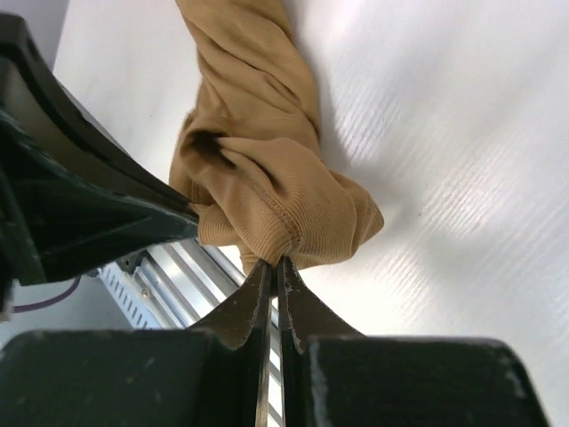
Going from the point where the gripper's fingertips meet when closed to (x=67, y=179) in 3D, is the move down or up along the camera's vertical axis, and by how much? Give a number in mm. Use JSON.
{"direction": "up", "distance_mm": 34}

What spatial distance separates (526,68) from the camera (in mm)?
185

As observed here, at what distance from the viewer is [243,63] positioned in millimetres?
257

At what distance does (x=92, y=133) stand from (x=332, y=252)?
0.118 metres

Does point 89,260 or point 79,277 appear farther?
point 79,277

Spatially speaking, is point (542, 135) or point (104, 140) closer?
point (104, 140)

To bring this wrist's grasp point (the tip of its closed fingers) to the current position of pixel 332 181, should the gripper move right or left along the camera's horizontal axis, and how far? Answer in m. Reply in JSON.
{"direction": "right", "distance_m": 0.026}

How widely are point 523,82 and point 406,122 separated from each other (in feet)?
0.208

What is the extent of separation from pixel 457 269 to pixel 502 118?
89mm

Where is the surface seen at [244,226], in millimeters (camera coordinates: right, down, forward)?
(-18, 4, 155)

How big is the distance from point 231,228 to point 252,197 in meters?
0.021

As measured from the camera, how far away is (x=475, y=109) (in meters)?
0.199

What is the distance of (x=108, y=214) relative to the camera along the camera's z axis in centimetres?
15.9

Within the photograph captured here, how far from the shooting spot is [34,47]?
0.120 m

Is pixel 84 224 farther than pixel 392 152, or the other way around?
pixel 392 152

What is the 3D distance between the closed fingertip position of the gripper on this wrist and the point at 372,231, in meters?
0.072

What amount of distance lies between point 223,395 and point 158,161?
0.362 metres

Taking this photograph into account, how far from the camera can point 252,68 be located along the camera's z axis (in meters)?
0.254

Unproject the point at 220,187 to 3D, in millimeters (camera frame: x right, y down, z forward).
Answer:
(-33, -15, 182)

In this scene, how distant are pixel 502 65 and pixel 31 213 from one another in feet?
0.790

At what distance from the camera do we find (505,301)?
193 mm

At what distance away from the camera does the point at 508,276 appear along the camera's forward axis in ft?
0.629

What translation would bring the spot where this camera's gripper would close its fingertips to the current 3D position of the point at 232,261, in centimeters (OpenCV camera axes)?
(-4.3, 2.0, 16.3)

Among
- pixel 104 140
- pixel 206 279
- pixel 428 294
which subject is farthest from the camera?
pixel 206 279

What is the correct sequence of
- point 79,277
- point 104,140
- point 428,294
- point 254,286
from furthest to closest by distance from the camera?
1. point 79,277
2. point 428,294
3. point 104,140
4. point 254,286

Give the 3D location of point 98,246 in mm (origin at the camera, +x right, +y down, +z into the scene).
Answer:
(-91, 15, 169)

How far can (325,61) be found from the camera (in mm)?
253
